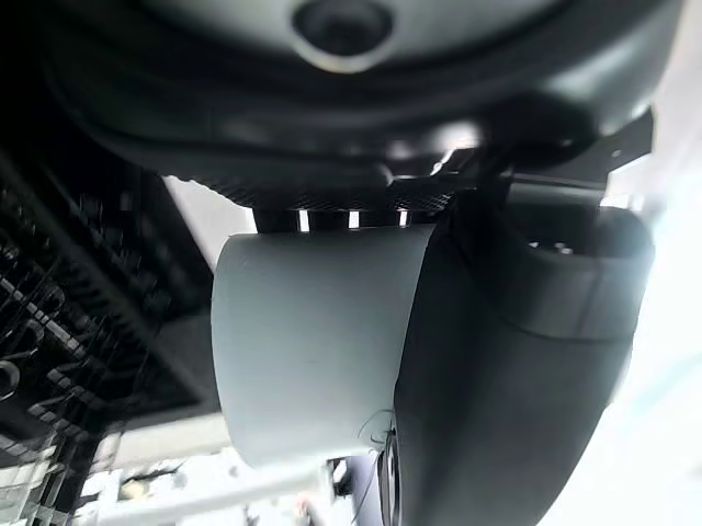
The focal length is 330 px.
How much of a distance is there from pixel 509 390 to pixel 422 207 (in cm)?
5.7

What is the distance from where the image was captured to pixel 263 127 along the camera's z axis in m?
0.052

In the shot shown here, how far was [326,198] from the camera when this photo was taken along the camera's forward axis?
0.304 ft

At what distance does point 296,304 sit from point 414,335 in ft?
0.103

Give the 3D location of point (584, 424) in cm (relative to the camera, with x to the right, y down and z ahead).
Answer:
(3.8, 2.6, 5.9)

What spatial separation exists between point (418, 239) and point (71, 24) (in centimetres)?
8.4

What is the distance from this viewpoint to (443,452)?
6.5cm

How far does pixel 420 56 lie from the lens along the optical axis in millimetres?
49

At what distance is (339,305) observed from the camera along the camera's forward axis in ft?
0.279

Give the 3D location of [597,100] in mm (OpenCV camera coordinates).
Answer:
(34, -26, 50)

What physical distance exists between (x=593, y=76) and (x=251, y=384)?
0.090 metres

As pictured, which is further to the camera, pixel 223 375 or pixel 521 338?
pixel 223 375

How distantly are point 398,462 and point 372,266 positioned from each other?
4.9cm

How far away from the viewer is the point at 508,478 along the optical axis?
0.064m

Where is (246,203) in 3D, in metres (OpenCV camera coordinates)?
(-0.037, -0.022, 0.101)

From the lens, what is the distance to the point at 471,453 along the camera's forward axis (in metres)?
0.062

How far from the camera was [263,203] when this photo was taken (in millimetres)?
96

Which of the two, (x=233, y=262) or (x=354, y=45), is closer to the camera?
(x=354, y=45)

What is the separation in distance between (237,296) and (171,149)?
0.121 feet

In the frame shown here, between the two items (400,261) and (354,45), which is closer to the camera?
(354,45)

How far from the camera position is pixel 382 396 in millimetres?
84
